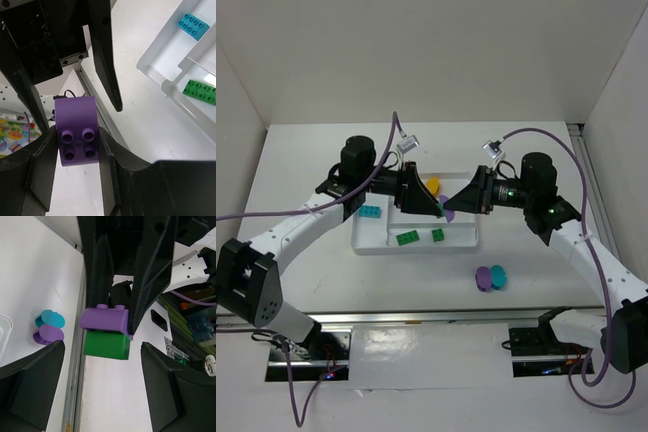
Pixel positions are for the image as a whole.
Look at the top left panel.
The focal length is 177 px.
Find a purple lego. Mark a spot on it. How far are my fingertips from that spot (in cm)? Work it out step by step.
Where the fingertips would meet: pixel (78, 129), depth: about 14.9 cm
Purple lego: pixel (76, 114), depth: about 13.1 cm
Forward = object depth - fingertip depth = 13.1 - 14.9 = -1.8 cm
Right of the fingertips: about -0.1 cm
Down from the fingertips: about -1.3 cm
Distance = sqrt(forward^2 + right^2 + down^2) = sqrt((-1.8)^2 + (-0.1)^2 + (-1.3)^2) = 2.2 cm
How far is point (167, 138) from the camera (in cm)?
37.8
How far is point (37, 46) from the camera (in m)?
0.172
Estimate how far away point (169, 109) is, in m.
0.390
